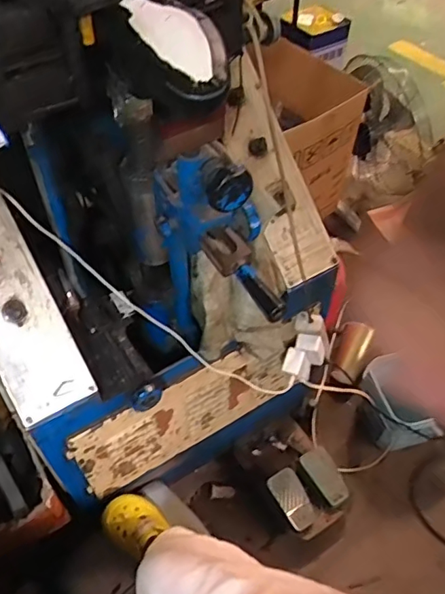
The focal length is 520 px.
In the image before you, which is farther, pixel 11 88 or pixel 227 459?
pixel 227 459

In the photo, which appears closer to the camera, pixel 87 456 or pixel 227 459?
pixel 87 456

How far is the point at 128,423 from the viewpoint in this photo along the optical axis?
3.144ft

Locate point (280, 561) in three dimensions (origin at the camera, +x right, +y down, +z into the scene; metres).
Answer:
(0.144, 0.659, 1.285)

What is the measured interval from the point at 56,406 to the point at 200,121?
20.44 inches

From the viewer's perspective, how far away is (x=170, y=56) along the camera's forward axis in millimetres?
503

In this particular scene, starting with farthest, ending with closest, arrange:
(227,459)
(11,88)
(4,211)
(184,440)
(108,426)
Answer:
1. (227,459)
2. (184,440)
3. (108,426)
4. (4,211)
5. (11,88)

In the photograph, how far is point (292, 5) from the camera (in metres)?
1.918

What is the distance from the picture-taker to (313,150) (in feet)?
4.136

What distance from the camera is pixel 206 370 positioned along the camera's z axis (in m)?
0.990

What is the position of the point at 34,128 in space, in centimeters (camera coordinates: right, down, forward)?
(-25.6, -22.9, 69.9)

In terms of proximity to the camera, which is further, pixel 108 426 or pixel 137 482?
pixel 137 482

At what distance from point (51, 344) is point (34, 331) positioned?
0.117ft

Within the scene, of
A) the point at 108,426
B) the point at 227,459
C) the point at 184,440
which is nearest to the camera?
the point at 108,426

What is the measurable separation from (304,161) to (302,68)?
333 mm

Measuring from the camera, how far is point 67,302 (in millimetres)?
930

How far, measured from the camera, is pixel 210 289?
91.0 cm

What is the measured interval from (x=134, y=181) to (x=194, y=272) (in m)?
0.192

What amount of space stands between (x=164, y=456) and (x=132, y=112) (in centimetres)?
75.5

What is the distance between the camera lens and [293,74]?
1481 mm

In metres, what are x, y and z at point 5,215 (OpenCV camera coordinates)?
(-0.348, -0.129, 0.814)

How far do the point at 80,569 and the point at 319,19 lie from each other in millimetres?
2235

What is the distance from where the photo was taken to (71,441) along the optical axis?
89.6cm
